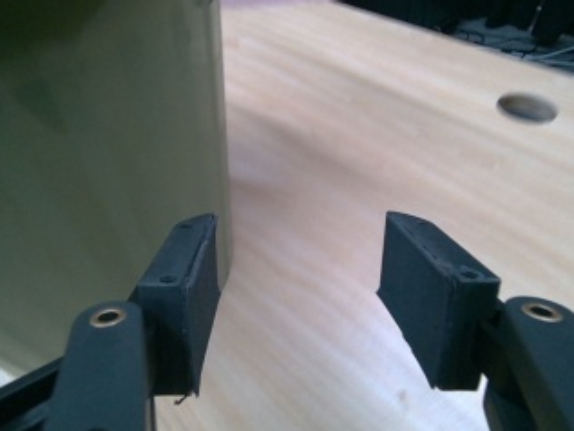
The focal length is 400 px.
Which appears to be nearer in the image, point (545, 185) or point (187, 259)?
point (187, 259)

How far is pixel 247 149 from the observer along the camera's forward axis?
13.04 inches

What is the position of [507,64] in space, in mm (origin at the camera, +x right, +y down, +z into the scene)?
(233, -160, 425)

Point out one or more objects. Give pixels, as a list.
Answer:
- bin wall (49, 134)

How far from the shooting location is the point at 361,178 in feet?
1.001

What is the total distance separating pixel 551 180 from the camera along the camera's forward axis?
0.989 feet

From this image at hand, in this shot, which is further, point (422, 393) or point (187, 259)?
point (422, 393)

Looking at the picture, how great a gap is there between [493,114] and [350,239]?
0.670 ft

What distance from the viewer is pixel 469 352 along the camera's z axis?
0.069m

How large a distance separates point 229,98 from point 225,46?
4.77 inches

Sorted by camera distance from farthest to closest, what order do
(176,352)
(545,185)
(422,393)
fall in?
(545,185) > (422,393) > (176,352)

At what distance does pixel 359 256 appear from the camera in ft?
0.836

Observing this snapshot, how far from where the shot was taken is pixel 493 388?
65 millimetres

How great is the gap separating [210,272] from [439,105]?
34.7cm

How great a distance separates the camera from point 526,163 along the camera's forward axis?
1.033 feet

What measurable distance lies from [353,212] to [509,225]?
0.104 m

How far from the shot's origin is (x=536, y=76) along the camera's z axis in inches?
15.99

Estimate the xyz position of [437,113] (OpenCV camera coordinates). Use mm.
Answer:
(137, -93, 365)
